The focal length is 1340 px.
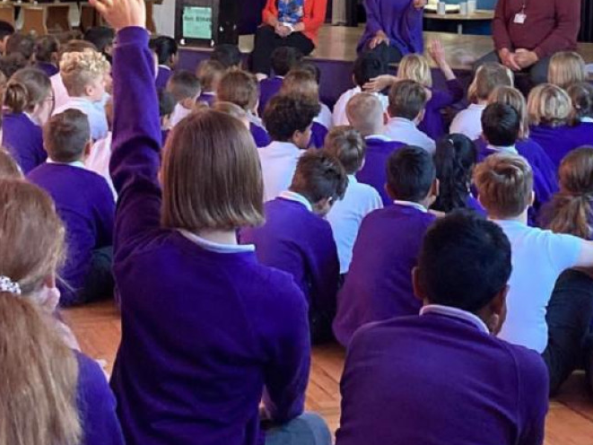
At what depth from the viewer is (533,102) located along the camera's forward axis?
5.81 m

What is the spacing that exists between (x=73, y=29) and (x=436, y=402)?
910cm

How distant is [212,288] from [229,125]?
0.30m

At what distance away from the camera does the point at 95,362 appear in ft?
6.16

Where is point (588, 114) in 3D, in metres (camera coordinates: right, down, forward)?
(1.30, -0.48, 5.97)

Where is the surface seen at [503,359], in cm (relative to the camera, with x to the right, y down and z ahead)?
(35, 23, 229)

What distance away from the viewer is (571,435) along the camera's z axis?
3.84 metres

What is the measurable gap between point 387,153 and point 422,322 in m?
2.85

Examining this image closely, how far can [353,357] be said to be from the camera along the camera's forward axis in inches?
93.9

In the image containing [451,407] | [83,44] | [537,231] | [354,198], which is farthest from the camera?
[83,44]

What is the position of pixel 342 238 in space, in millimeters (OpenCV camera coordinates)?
(155, 53, 4567)

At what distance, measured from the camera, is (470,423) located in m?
2.26

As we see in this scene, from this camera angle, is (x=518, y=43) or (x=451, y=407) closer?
(x=451, y=407)

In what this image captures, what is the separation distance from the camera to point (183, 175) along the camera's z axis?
2471 millimetres

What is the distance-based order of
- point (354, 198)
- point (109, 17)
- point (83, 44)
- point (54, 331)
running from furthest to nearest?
point (83, 44) > point (354, 198) > point (109, 17) > point (54, 331)

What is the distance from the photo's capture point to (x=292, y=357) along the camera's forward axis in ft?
8.49

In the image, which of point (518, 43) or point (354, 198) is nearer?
point (354, 198)

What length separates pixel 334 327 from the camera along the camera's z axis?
4206 mm

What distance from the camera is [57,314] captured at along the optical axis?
1994 mm

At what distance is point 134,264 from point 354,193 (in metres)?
2.09

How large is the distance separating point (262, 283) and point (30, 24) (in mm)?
8852

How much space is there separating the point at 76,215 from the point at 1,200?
2.90 metres

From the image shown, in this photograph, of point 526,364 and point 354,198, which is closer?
point 526,364
